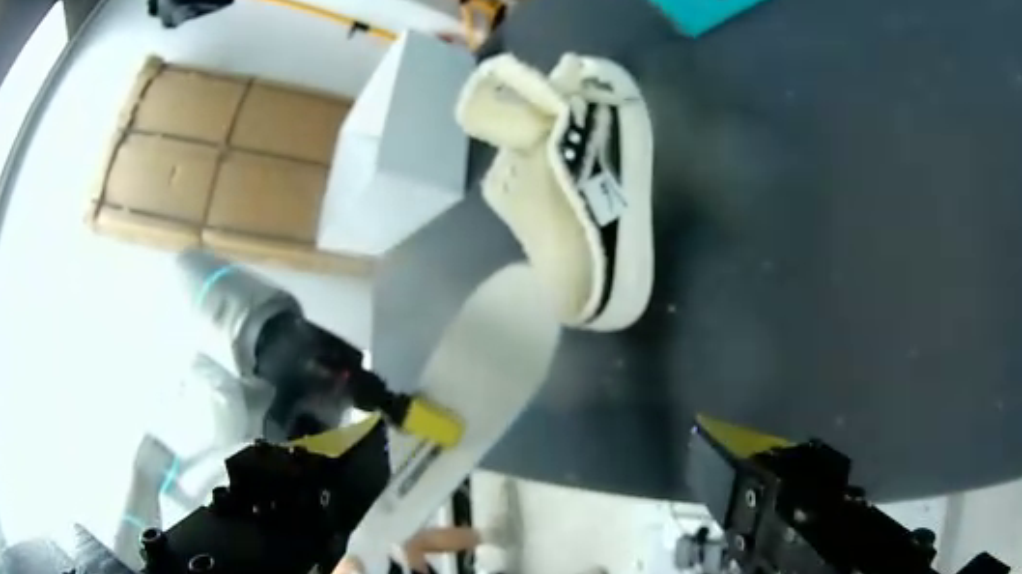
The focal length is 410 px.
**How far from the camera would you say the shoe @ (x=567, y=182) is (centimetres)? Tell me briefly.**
The shoe @ (x=567, y=182) appears at a camera distance of 27.5 cm.

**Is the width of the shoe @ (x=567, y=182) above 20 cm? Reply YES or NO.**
NO.

